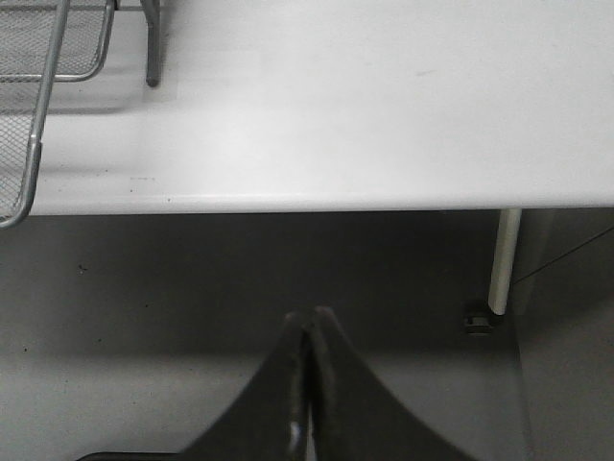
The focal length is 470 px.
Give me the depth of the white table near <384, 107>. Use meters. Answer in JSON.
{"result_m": 0.42}
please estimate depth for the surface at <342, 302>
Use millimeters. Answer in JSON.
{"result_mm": 1084}
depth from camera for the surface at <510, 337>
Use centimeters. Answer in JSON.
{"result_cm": 105}
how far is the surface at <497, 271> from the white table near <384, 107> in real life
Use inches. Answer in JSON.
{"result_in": 26}
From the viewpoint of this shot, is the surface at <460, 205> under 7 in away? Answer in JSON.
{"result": false}
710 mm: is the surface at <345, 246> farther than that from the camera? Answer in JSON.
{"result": true}
